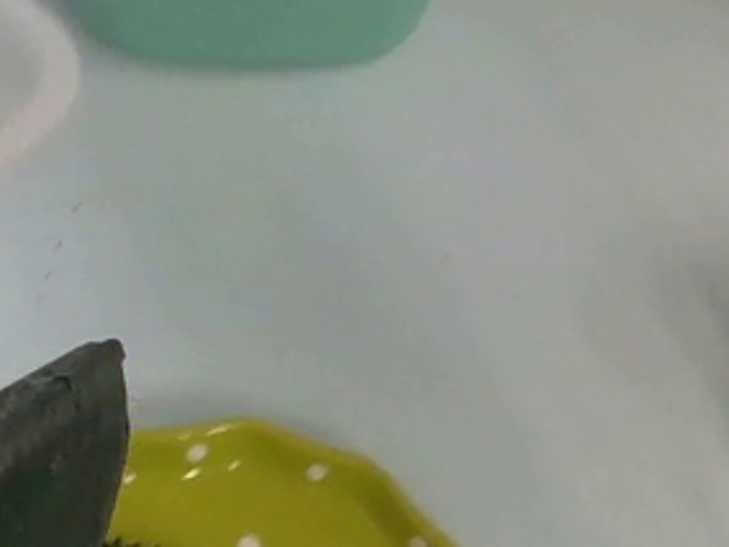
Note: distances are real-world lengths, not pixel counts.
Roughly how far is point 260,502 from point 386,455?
0.058 m

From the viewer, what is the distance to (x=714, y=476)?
0.481 metres

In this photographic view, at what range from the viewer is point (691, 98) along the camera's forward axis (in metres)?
0.607

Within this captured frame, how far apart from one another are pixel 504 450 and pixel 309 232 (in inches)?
5.10

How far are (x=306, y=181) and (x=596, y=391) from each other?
6.43 inches

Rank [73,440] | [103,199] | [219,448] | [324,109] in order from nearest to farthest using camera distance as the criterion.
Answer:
[73,440] < [219,448] < [103,199] < [324,109]

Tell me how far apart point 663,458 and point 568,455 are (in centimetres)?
4.5

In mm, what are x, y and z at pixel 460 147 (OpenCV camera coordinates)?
(49, -63, 548)

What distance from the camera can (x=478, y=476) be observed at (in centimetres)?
45.5

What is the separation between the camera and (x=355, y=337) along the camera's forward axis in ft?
1.563

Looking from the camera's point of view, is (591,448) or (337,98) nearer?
(591,448)

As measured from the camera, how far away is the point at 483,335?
492mm

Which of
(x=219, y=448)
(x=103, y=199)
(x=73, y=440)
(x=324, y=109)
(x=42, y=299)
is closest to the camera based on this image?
(x=73, y=440)

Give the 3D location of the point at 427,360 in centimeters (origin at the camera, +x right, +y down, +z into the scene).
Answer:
(2.8, 3.7, 47.8)

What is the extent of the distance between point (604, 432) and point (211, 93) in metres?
0.240

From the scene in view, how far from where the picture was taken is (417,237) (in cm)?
51.2

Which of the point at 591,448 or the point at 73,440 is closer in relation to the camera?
the point at 73,440

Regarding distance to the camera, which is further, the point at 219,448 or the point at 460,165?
the point at 460,165

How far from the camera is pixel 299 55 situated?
21.16 inches

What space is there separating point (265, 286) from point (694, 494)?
0.206 meters

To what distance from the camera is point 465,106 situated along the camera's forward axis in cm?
56.3

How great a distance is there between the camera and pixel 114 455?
0.150 metres

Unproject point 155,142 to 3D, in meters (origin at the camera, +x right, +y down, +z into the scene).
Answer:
(-0.093, -0.059, 0.506)
